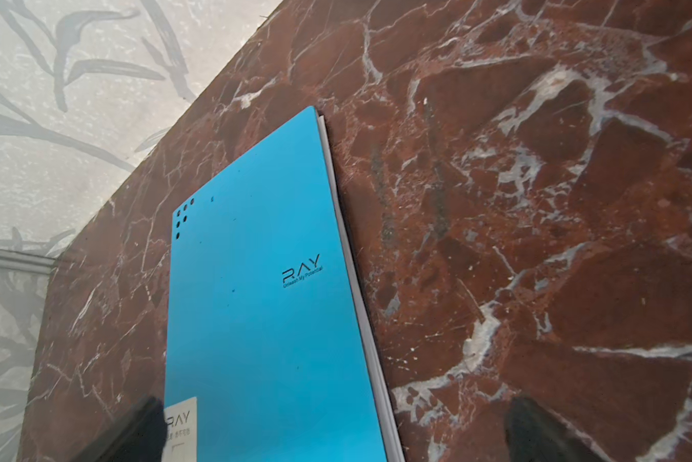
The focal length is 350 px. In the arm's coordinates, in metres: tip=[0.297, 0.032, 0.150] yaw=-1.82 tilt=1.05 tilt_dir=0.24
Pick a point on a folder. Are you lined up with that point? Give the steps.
Folder: at (267, 330)
Spot straight below the gripper: (484, 390)
Gap right in the image ≈ -0.163 m
Gap up in the image ≈ 0.039 m
Image right, in the arm's axes = (cos(yaw), sin(yaw)) = (cos(-1.82), sin(-1.82)) = (-0.247, -0.969)
Image up, in the arm's axes = (-sin(yaw), cos(yaw)) = (0.969, -0.247)
Move = gap right × image right + gap up × image up = -0.163 × (-0.247, -0.969) + 0.039 × (0.969, -0.247) = (0.078, 0.148) m
New position = tip + move = (0.297, 0.032) + (0.078, 0.148) = (0.375, 0.180) m
Length of the move = √(0.078² + 0.148²) = 0.167 m
Lined up (within 0.02 m)? 0.167 ≥ 0.02, so no
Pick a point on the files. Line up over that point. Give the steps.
Files: at (371, 364)
Spot straight below the gripper: (484, 390)
Gap right in the image ≈ -0.067 m
Gap up in the image ≈ 0.014 m
Image right, in the arm's axes = (cos(yaw), sin(yaw)) = (cos(-1.82), sin(-1.82)) = (-0.247, -0.969)
Image up, in the arm's axes = (-sin(yaw), cos(yaw)) = (0.969, -0.247)
Move = gap right × image right + gap up × image up = -0.067 × (-0.247, -0.969) + 0.014 × (0.969, -0.247) = (0.030, 0.061) m
New position = tip + move = (0.297, 0.032) + (0.030, 0.061) = (0.327, 0.093) m
Length of the move = √(0.030² + 0.061²) = 0.068 m
Lined up before moving (within 0.02 m)? 0.068 ≥ 0.02, so no
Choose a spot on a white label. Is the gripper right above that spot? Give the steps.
White label: at (179, 454)
Spot straight below the gripper: (484, 390)
Gap right in the image ≈ -0.272 m
Gap up in the image ≈ -0.055 m
Image right, in the arm's axes = (cos(yaw), sin(yaw)) = (cos(-1.82), sin(-1.82)) = (-0.247, -0.969)
Image up, in the arm's axes = (-sin(yaw), cos(yaw)) = (0.969, -0.247)
Move = gap right × image right + gap up × image up = -0.272 × (-0.247, -0.969) + (-0.055) × (0.969, -0.247) = (0.014, 0.277) m
New position = tip + move = (0.297, 0.032) + (0.014, 0.277) = (0.311, 0.309) m
Length of the move = √(0.014² + 0.277²) = 0.277 m
Lined up (within 0.02 m)? 0.277 ≥ 0.02, so no
